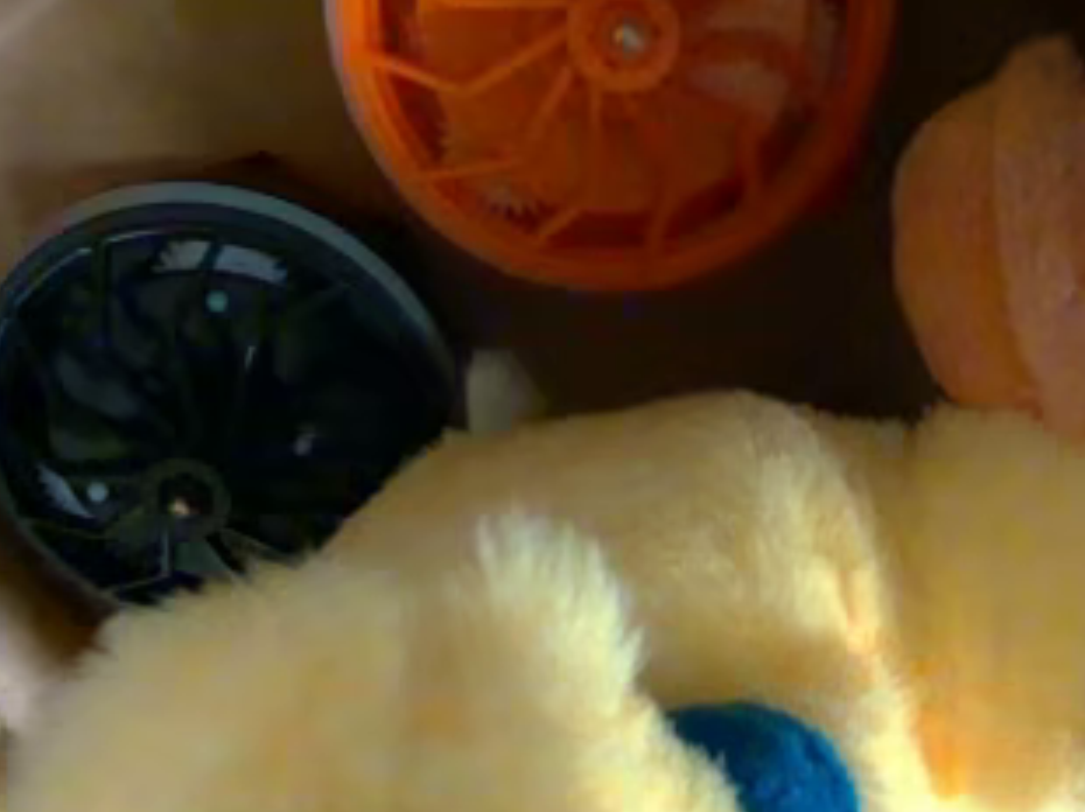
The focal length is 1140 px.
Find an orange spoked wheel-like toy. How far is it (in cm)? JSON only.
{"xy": [610, 54], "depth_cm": 11.6}
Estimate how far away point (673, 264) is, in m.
0.122
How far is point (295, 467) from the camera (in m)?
0.140
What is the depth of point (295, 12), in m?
0.124
